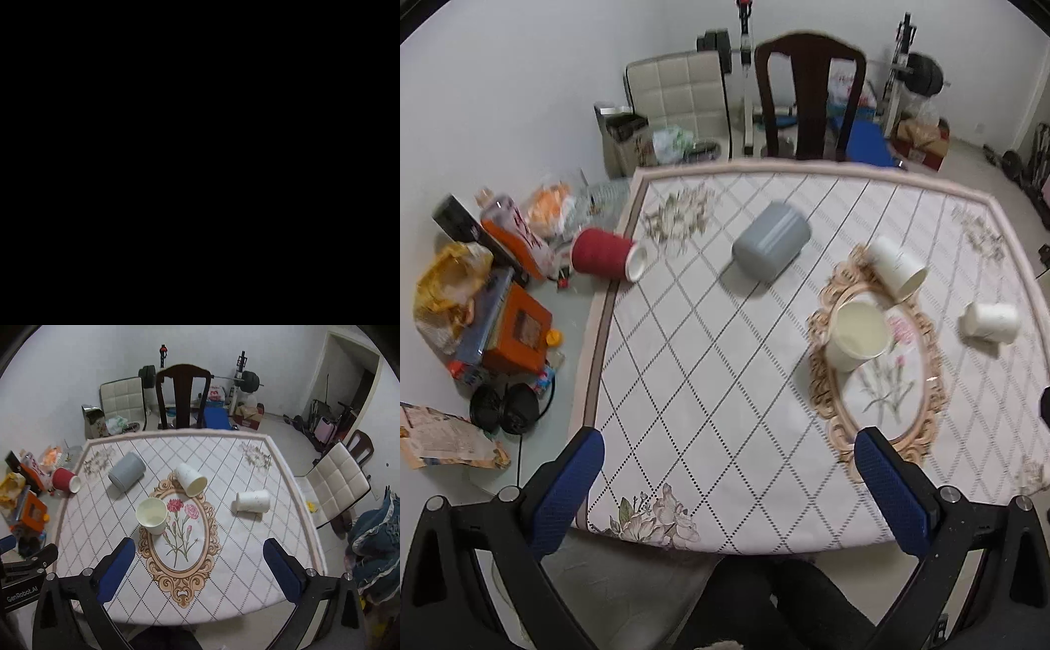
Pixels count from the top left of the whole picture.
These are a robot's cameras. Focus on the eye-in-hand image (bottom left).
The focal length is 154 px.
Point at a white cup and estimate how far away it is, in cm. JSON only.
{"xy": [191, 479], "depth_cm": 41.3}
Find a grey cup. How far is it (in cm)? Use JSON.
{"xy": [127, 471], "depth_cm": 41.3}
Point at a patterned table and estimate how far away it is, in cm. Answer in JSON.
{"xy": [240, 563], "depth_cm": 36.4}
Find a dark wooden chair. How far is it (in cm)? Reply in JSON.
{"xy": [184, 397], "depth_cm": 102.8}
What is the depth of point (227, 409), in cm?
200.6
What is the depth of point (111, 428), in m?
0.992
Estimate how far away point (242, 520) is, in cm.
43.4
